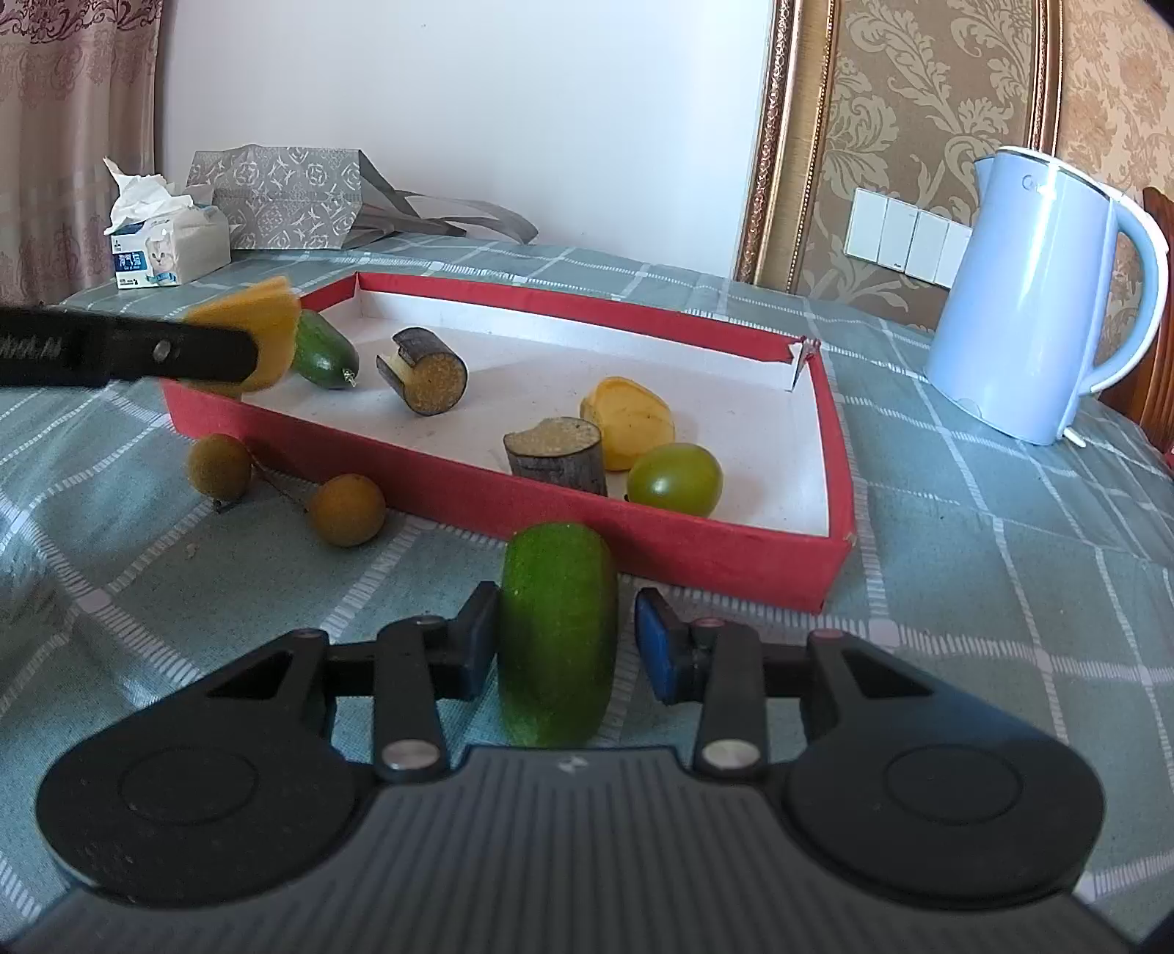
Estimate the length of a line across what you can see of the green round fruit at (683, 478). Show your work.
Real size ≈ 3.3 cm
Edges: (632, 468), (723, 486)
Apparent size = √((723 - 632)² + (486 - 468)²) = 93 px
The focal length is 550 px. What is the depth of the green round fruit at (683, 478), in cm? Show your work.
Depth = focal length × real size / apparent size = 550 × 3.3 / 93 = 19.5 cm
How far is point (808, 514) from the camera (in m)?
0.214
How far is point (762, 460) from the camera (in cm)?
25.3
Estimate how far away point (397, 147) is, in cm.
75.5
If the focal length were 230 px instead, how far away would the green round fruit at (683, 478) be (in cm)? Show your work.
Depth = focal length × real size / apparent size = 230 × 3.3 / 93 = 8.2 cm
